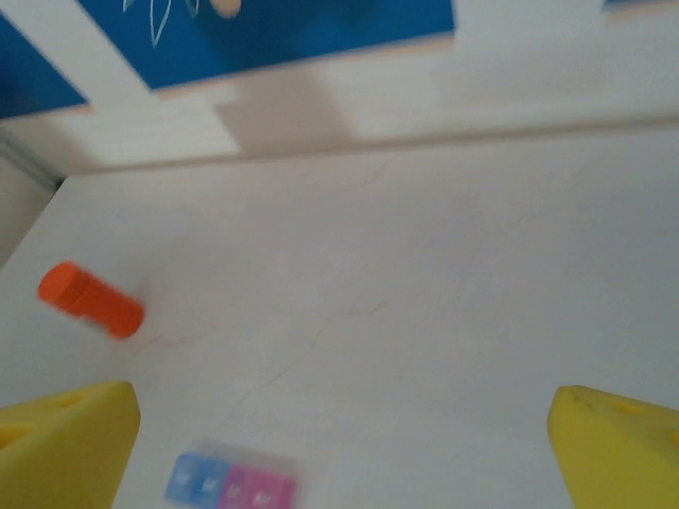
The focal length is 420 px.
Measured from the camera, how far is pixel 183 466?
37.7 cm

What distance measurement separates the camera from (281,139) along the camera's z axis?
598 millimetres

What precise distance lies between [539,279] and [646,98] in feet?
0.743

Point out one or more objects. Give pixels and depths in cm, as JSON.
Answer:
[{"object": "strip", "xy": [231, 483], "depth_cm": 35.3}]

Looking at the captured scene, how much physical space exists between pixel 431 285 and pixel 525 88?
0.238 meters

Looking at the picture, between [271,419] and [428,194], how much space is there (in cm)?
29.2

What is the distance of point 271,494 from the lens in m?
0.338

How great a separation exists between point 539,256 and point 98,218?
2.161ft

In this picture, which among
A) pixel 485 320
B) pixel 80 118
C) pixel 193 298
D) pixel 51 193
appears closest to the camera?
pixel 485 320

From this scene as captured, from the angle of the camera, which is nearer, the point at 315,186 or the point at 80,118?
the point at 315,186

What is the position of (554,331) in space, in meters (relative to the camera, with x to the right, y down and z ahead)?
(0.185, 0.065, 0.352)

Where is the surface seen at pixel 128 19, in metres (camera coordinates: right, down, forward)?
(-0.247, -0.279, 0.490)

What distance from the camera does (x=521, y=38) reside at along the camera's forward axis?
401 millimetres

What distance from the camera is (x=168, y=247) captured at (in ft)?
1.913

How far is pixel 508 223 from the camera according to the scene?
42.2cm

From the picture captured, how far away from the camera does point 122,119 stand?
64.4 cm

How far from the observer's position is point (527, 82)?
1.431 feet
